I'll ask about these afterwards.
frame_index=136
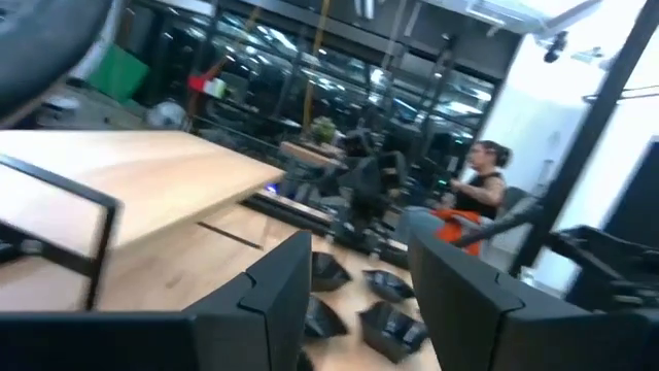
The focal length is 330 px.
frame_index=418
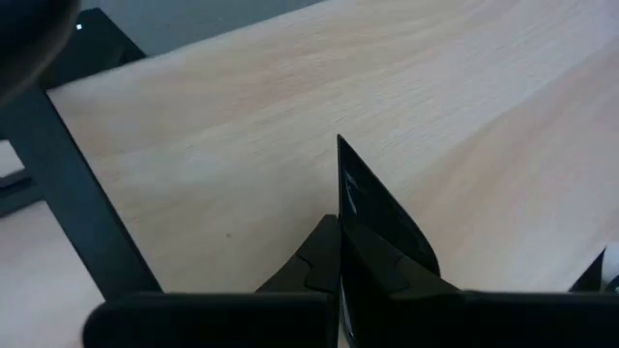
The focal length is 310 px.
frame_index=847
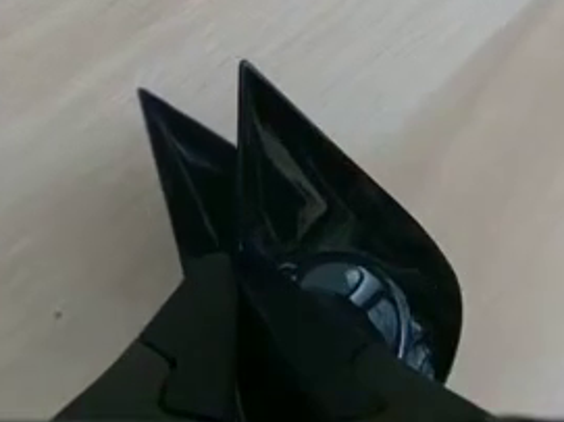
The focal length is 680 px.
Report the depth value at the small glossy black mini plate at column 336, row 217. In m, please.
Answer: 0.13
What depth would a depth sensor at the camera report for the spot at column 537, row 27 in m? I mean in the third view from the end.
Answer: 3.73
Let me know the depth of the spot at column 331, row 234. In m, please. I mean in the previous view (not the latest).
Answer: 0.09
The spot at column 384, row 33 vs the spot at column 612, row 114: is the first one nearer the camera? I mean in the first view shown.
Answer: no
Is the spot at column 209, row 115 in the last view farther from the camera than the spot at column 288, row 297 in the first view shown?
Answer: yes
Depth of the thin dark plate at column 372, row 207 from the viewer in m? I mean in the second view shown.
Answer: 0.12
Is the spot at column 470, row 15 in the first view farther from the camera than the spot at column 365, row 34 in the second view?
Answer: yes
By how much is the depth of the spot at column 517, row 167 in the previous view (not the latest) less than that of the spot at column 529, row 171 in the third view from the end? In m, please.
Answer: 3.94
